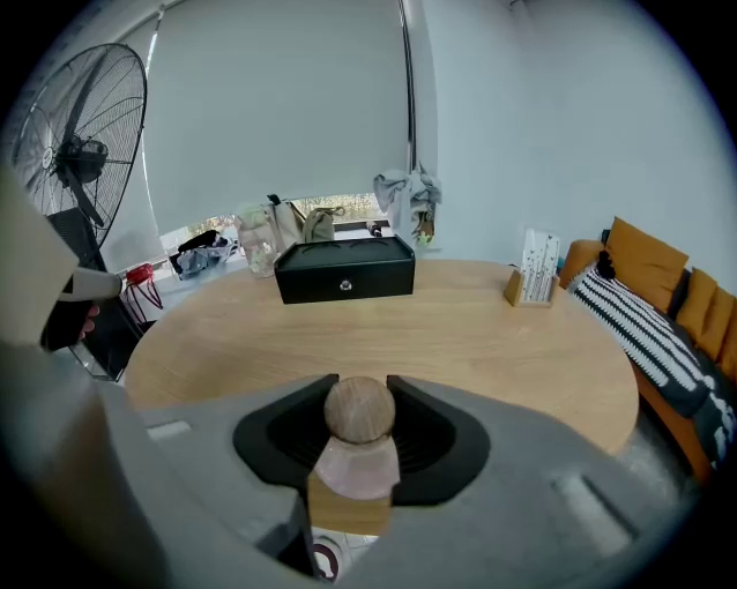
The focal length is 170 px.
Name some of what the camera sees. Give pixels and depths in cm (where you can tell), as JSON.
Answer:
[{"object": "container", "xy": [358, 461]}, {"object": "wooden ball stopper", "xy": [358, 410], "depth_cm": 8.1}, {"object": "desk", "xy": [461, 335], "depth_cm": 22.8}]

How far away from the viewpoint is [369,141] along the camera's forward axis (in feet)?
2.75

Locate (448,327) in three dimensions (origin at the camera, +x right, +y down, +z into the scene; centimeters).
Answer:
(11.9, 4.9, 24.4)

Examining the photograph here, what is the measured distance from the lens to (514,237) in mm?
1162

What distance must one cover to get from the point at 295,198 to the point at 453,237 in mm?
996

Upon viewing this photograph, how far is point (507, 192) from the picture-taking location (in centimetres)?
93.6

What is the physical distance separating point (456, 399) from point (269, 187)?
3.851 ft

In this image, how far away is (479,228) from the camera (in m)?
1.04

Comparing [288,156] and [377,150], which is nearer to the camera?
[288,156]

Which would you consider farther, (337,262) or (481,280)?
(481,280)

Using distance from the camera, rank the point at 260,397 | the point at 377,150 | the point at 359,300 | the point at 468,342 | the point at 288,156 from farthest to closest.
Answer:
the point at 377,150
the point at 288,156
the point at 359,300
the point at 468,342
the point at 260,397

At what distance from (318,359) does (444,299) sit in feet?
0.77

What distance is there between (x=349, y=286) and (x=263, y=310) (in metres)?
0.17

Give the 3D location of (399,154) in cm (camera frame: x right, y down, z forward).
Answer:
(19.7, -88.6, 92.2)

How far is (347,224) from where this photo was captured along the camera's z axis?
1.12 meters

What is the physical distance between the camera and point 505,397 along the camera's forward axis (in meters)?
0.14

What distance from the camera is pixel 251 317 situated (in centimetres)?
27.7

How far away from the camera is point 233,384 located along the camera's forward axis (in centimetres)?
16.7
